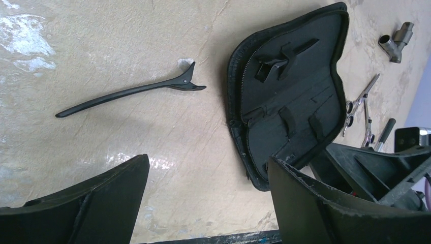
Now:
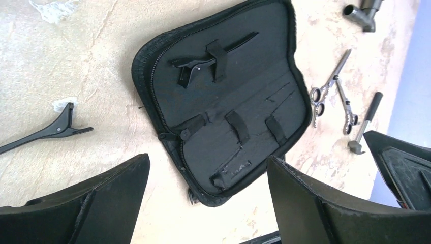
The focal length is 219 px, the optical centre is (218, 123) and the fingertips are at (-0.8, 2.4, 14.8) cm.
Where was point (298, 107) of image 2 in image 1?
[334, 109]
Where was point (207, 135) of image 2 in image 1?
[264, 126]
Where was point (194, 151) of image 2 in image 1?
[254, 138]
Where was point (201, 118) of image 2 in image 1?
[261, 110]
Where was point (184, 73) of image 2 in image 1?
[262, 69]
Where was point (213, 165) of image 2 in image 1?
[266, 153]
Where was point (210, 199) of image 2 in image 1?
[262, 184]
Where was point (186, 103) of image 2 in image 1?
[254, 95]
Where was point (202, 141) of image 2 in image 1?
[260, 130]
